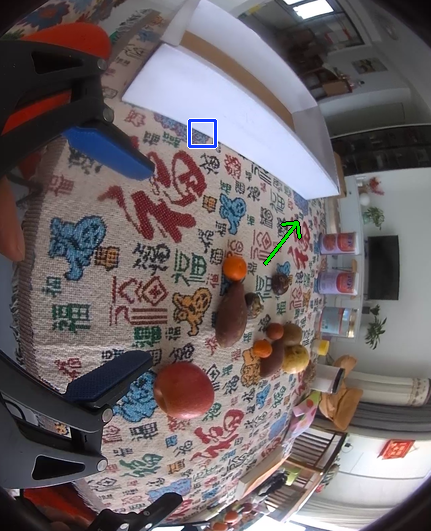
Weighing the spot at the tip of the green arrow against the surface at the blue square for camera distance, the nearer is the surface at the blue square.
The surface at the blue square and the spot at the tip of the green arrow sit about 29.9 cm from each other.
